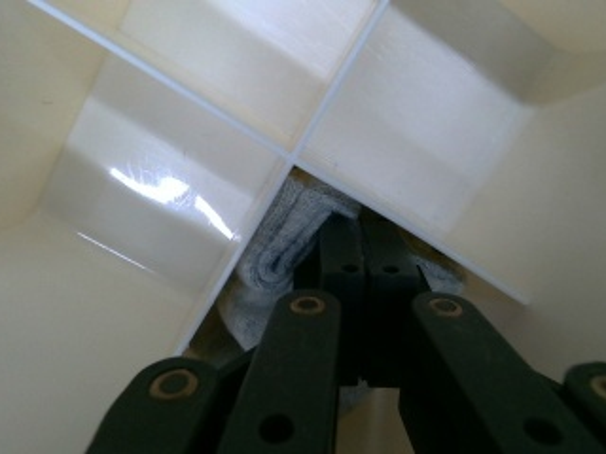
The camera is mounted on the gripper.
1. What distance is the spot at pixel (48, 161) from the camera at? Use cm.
Maybe 12 cm.
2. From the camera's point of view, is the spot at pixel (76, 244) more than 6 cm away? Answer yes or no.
yes
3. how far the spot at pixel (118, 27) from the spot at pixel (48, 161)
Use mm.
That's roughly 42 mm.
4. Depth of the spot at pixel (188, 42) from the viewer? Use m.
Around 0.11 m.
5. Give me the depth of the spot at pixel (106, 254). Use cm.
Depth: 13 cm.
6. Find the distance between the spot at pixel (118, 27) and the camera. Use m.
0.11 m from the camera.
